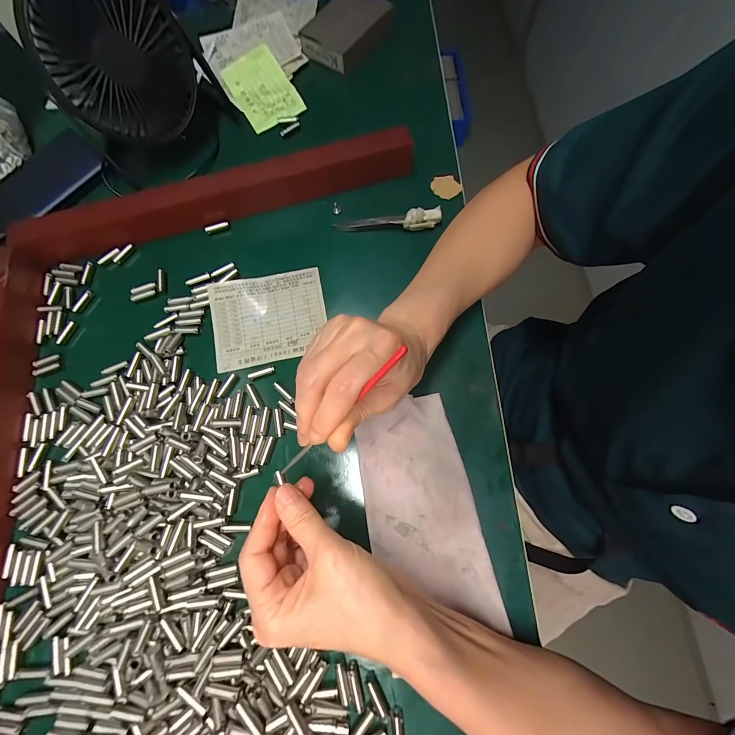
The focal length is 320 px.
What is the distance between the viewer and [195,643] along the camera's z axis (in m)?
0.230

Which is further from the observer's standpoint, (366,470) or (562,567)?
(562,567)

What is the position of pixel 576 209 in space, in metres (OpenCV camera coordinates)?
(0.146, -0.111, 0.225)

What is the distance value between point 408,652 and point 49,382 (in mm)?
371

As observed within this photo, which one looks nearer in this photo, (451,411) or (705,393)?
(705,393)

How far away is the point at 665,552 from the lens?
0.195 metres

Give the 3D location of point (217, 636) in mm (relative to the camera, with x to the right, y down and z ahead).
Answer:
(-108, 193, 231)

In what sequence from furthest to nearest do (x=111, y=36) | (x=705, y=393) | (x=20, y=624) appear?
(x=111, y=36)
(x=20, y=624)
(x=705, y=393)

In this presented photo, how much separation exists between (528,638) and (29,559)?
39.4cm

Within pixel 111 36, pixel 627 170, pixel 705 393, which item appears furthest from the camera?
pixel 111 36

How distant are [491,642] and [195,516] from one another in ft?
0.751

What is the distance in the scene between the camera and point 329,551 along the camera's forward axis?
179 millimetres

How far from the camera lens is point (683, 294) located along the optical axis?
17.9 cm

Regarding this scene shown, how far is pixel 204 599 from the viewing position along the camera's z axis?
0.801 ft

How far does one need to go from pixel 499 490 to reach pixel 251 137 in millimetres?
452

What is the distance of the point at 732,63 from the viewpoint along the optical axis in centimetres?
15.4

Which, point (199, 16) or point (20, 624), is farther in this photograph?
point (199, 16)

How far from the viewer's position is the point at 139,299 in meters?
0.317

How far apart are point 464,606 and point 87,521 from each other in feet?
0.999

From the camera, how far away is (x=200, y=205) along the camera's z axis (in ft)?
1.033

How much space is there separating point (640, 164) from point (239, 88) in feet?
1.373

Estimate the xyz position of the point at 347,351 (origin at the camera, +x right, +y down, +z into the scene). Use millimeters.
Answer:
(-11, -9, 178)

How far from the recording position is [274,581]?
0.590 feet
